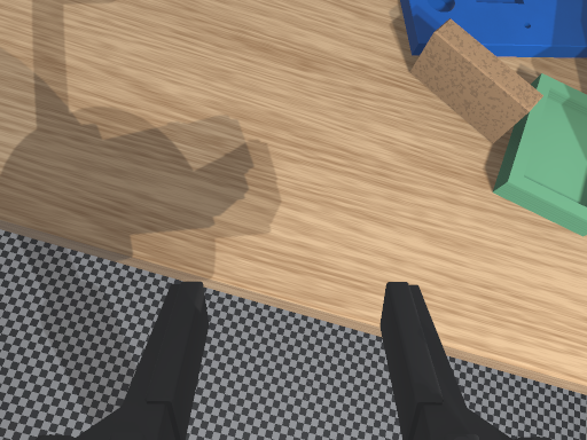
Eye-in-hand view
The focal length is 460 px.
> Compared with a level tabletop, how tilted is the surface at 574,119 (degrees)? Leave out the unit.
0
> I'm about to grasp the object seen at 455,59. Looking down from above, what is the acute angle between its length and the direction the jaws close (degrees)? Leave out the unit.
44
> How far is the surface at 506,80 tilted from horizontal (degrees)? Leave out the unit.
1
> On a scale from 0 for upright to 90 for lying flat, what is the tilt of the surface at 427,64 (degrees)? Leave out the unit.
0
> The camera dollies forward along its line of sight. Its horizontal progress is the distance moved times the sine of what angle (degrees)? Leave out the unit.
21
